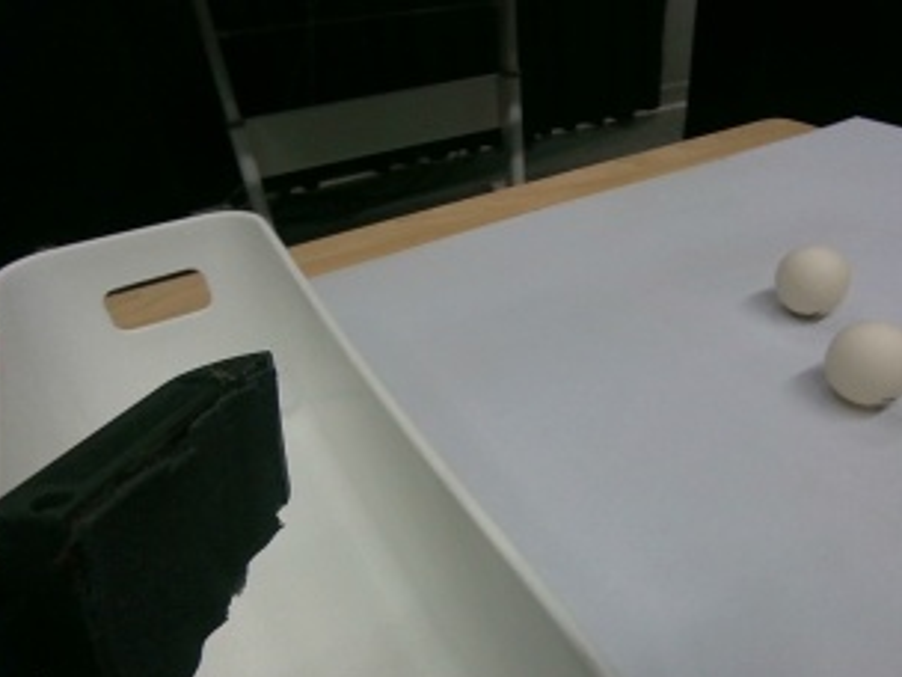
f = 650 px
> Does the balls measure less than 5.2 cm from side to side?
yes
